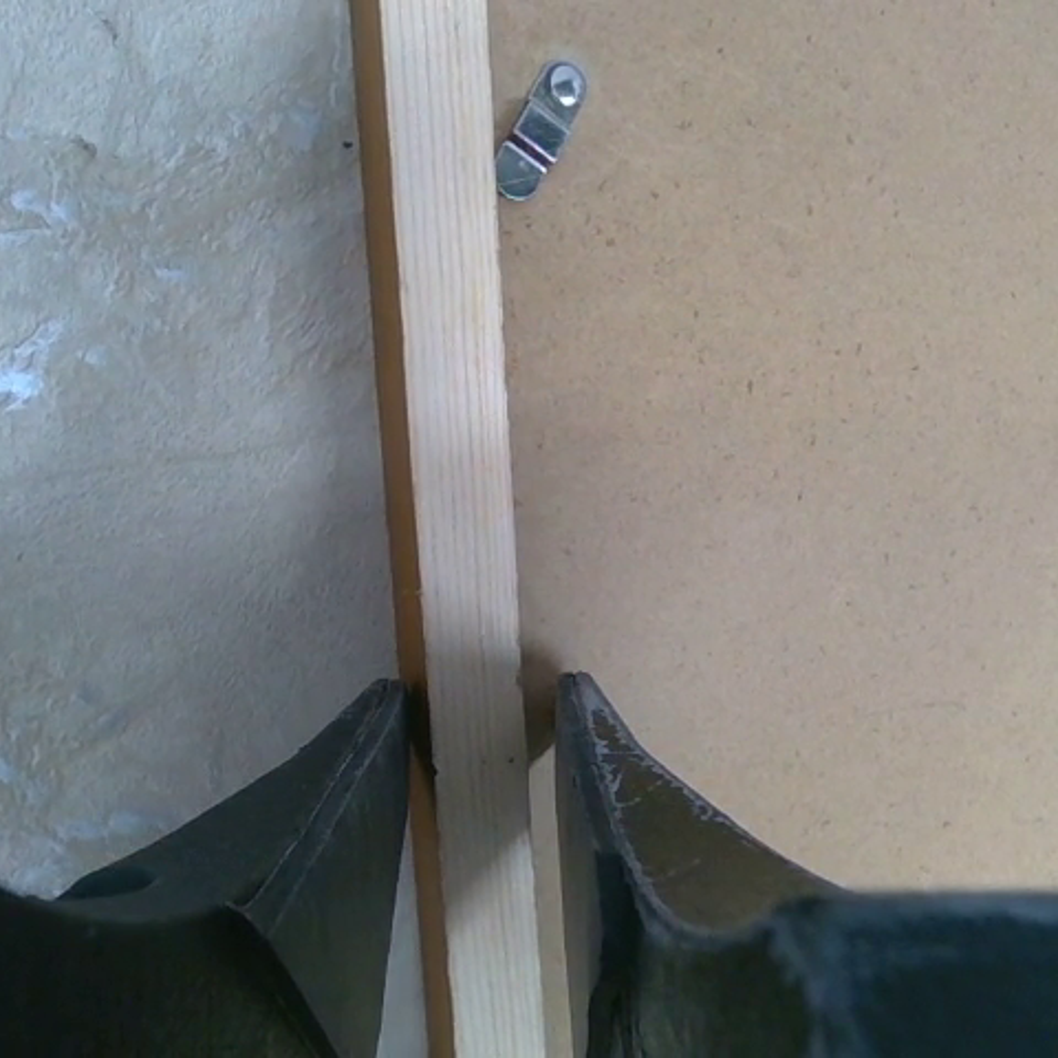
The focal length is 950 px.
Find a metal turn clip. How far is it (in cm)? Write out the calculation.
Pixel: (541, 128)
Edges: (505, 195), (576, 66)
Size in the image = √((576 - 505)² + (195 - 66)²) = 147 px
Real size ≈ 2.4 cm
Depth = focal length × real size / size in the image = 950 × 2.4 / 147 = 15.5 cm
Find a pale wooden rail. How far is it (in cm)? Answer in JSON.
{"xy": [446, 397], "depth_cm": 13.4}
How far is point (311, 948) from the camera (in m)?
0.071
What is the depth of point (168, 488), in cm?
13.9
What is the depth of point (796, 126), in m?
0.161
